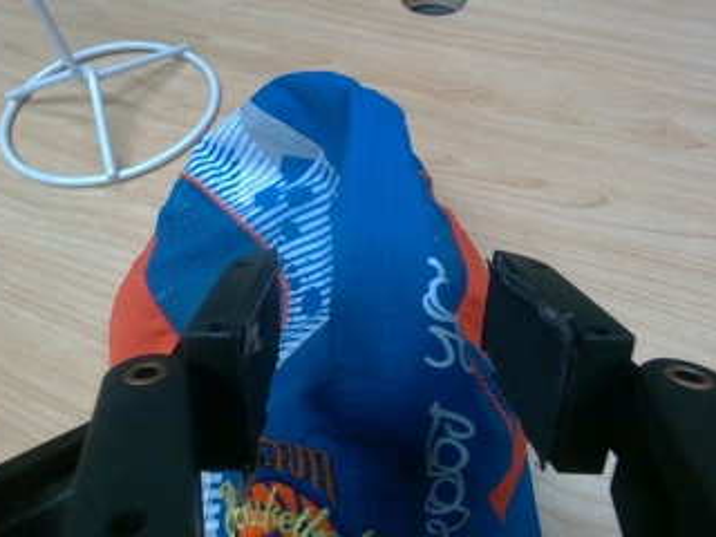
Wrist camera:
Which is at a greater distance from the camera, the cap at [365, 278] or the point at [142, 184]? the point at [142, 184]
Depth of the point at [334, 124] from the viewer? 16.8 cm
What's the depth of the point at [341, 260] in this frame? 12.1 cm
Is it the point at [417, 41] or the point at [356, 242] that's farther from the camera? the point at [417, 41]
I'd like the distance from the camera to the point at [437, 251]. 11.9 cm
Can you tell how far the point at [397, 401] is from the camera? 11.2 cm
